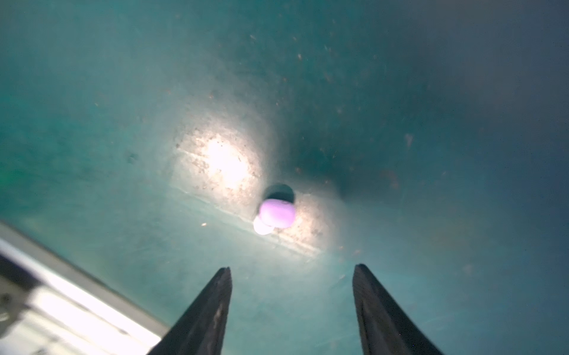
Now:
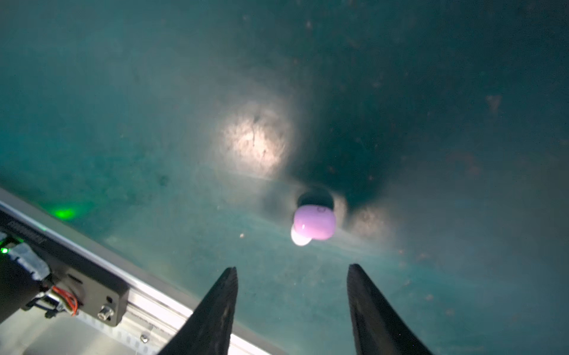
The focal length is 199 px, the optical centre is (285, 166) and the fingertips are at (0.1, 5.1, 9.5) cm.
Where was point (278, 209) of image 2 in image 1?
[245, 201]
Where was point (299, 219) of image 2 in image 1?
[265, 211]
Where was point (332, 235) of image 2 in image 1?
[290, 228]
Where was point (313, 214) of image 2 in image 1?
[277, 207]
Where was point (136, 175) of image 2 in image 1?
[99, 147]
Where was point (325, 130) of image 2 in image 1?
[298, 137]
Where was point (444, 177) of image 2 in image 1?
[376, 188]
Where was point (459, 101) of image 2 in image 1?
[389, 134]
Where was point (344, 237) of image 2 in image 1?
[299, 233]
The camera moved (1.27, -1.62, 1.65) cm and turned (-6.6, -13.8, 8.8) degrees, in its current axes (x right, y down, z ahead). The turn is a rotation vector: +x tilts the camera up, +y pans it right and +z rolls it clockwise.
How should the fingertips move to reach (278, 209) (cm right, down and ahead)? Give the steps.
Same point in image 1: (245, 201)
Lens distortion: small
With the camera's turn undone = (245, 201) rotated by (6.6, 13.8, -8.8) degrees = (297, 179)
Parallax in y = 179 - 209 = -30 px
Pixels from centre = 179 - 166 = 13 px
Depth = (focal length * move down - pixels from centre * move ahead) / parallax = (199 * (-1.62) - 13 * 1.65) / (-30) = (-322.38 - 21.45) / (-30) = -343.83 / (-30) = 11.5 cm
Right of the camera ~ -0.4 cm
Down from the camera ~ 2.3 cm
From the fingertips = (right, down, depth) - fingertips = (-0.4, 2.3, 11.5) - (0.1, 5.1, 9.5) = (-0.5, -2.8, 2.0) cm
Between the fingers? no
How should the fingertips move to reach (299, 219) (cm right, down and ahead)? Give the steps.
Same point in image 1: (265, 211)
Lens distortion: small
With the camera's turn undone = (265, 211) rotated by (6.6, 13.8, -8.8) degrees = (318, 186)
Parallax in y = 186 - 219 = -33 px
Pixels from centre = 186 - 166 = 20 px
Depth = (focal length * move down - pixels from centre * move ahead) / parallax = (199 * (-1.62) - 20 * 1.65) / (-33) = (-322.38 - 33) / (-33) = -355.38 / (-33) = 10.8 cm
Right of the camera ~ 0.8 cm
Down from the camera ~ 2.7 cm
From the fingertips = (right, down, depth) - fingertips = (0.8, 2.7, 10.8) - (0.1, 5.1, 9.5) = (0.7, -2.4, 1.3) cm
Between the fingers? no
